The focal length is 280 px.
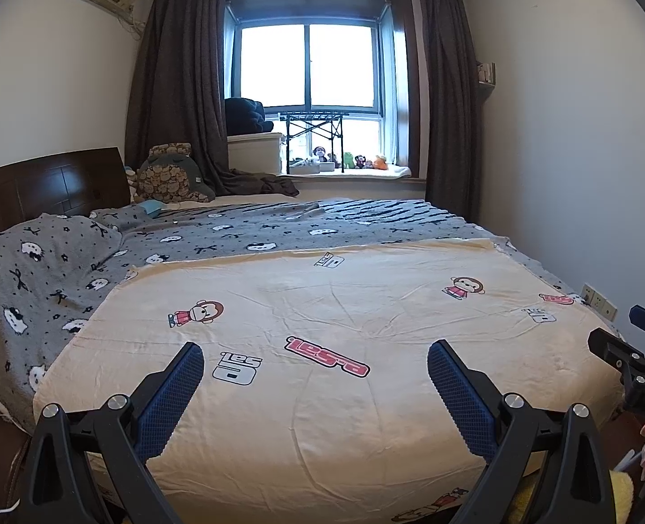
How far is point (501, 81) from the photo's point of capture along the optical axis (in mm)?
1344

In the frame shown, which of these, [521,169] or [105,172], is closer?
[105,172]

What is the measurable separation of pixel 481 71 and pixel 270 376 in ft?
7.476

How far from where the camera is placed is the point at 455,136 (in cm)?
163.2

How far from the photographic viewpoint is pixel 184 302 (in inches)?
21.88

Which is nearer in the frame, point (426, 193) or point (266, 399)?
point (266, 399)

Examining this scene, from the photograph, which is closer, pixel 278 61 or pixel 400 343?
pixel 400 343

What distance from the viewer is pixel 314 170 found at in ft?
6.442

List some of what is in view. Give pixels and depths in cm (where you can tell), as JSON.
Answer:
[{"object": "dark headboard", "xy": [44, 188]}, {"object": "window sill", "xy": [353, 173]}, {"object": "bed", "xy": [317, 417], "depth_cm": 29.9}, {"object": "grey patterned cover", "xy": [227, 238], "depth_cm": 92.4}]

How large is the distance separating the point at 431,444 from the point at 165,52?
238.8 centimetres

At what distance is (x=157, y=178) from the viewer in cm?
150.0

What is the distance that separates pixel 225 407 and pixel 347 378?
171 mm

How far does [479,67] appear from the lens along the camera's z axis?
1434 mm

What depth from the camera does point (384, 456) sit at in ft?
0.819

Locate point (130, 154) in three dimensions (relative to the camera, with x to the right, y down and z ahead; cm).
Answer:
(-136.1, -77.5, 151.0)

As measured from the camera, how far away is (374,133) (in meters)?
2.490

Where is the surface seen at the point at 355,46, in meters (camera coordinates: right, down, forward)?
(0.334, -2.124, 2.104)

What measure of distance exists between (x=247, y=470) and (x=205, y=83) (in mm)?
1935
